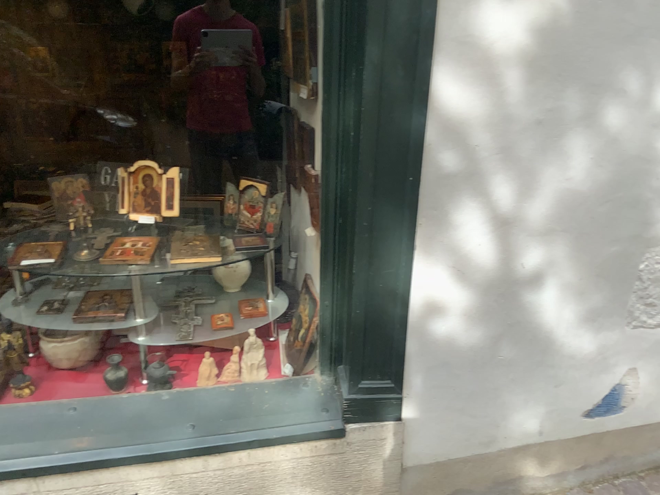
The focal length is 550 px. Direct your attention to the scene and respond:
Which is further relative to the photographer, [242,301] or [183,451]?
[242,301]

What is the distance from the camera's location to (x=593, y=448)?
71.3 inches

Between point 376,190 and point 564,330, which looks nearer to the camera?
point 376,190

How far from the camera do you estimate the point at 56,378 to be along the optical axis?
5.49 ft

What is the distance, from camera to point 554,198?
4.69ft

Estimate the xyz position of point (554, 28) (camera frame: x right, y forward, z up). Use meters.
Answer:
(0.53, 1.26, 0.51)

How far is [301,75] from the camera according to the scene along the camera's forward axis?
1.45 m

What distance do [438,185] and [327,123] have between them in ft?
1.13

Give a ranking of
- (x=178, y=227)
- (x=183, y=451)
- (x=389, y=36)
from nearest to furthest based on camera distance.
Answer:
(x=389, y=36)
(x=183, y=451)
(x=178, y=227)

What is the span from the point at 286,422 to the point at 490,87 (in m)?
1.02

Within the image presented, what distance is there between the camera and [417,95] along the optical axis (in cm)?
125

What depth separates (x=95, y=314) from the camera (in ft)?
5.32

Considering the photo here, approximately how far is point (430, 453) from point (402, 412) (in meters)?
0.20

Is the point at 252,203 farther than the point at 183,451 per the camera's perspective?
Yes

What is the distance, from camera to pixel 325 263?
1.64m

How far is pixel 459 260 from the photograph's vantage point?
4.72 feet

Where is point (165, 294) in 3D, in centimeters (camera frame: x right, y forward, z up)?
(-54, 184, -16)

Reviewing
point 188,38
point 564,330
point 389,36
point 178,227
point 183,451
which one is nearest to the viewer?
point 389,36

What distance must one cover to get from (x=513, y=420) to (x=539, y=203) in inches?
27.5

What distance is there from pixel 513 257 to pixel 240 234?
84cm

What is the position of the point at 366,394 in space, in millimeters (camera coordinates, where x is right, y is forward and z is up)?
(116, 1531, -411)

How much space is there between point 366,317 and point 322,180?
402mm

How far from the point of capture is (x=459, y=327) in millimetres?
1518
